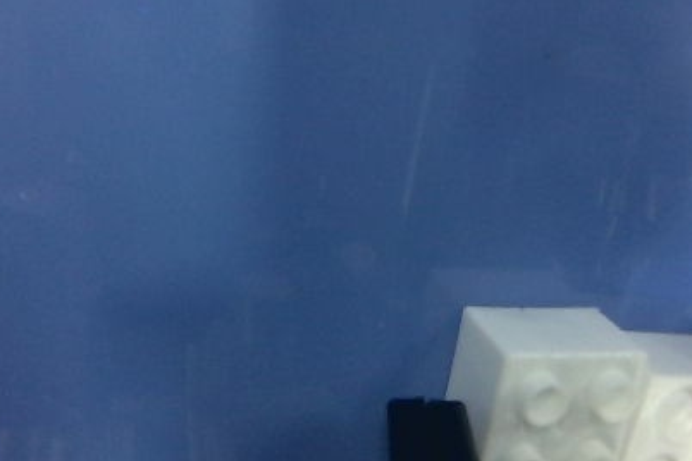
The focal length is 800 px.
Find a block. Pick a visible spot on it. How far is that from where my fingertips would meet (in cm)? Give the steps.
Where the fingertips would meet: at (424, 451), depth ≈ 16.0 cm
Block: at (548, 381), depth ≈ 15.1 cm
Ahead = object depth - fingertip depth = 15.1 - 16.0 = -0.9 cm
Right of the fingertips ≈ 2.3 cm
Down from the fingertips ≈ -1.7 cm
Distance = sqrt(ahead^2 + right^2 + down^2) = sqrt((-0.9)^2 + 2.3^2 + (-1.7)^2) = 3.0 cm
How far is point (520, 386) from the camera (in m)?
0.150
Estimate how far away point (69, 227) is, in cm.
13.8
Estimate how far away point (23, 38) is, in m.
0.126
